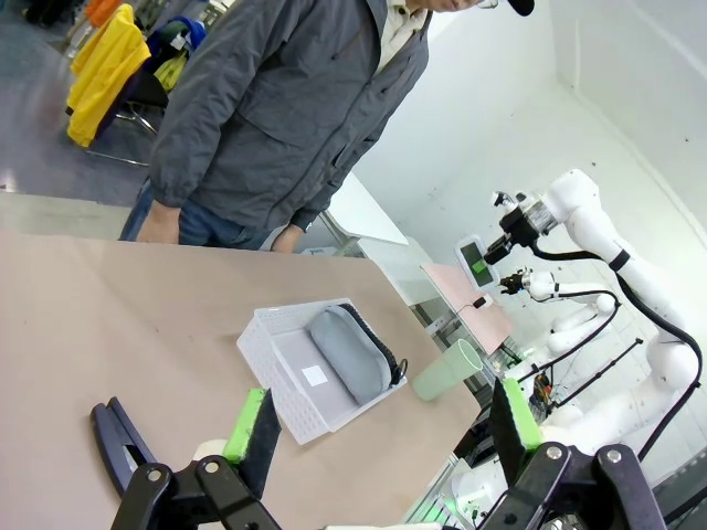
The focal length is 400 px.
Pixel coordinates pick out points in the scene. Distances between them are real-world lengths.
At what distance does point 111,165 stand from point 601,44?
374.8 centimetres

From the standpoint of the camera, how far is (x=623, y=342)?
10.871 feet

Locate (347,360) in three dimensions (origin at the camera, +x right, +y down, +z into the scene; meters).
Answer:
(-0.026, 0.132, 0.698)

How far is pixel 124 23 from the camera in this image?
1755 millimetres

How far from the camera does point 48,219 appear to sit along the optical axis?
5.133 ft

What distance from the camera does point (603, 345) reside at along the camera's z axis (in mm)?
3405

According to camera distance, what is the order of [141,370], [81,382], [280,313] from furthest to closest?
[280,313] > [141,370] > [81,382]

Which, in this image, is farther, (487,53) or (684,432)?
(684,432)

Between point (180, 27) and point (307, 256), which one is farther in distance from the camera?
point (180, 27)

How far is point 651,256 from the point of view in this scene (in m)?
3.130

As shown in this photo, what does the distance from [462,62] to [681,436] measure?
160.17 inches

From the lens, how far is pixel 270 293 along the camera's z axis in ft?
2.582

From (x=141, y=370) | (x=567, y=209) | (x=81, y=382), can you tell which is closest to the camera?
(x=81, y=382)

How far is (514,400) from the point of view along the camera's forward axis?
13.0cm

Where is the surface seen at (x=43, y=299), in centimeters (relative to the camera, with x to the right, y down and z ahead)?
(-40.3, 1.7, 39.2)

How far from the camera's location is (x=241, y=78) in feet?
1.834

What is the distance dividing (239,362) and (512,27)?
3.060 metres

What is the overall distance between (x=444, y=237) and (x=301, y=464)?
4014mm

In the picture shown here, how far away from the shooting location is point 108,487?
1.047 feet

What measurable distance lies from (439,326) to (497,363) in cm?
42.6

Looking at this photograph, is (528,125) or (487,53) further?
(528,125)

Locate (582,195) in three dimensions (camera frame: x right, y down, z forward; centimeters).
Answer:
(46.5, -19.0, 74.1)

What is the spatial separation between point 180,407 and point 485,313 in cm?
227.1
